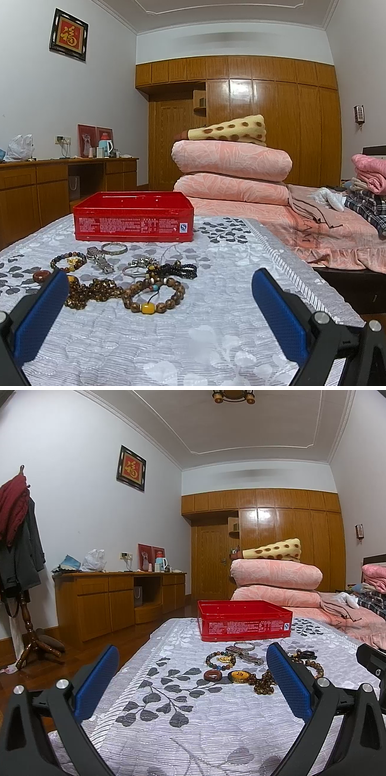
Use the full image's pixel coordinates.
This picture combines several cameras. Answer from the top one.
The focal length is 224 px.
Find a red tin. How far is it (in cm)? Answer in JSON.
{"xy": [133, 216], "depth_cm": 42.7}
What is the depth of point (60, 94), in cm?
220.4
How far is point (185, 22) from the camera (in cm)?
299.6
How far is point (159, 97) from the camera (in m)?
4.06
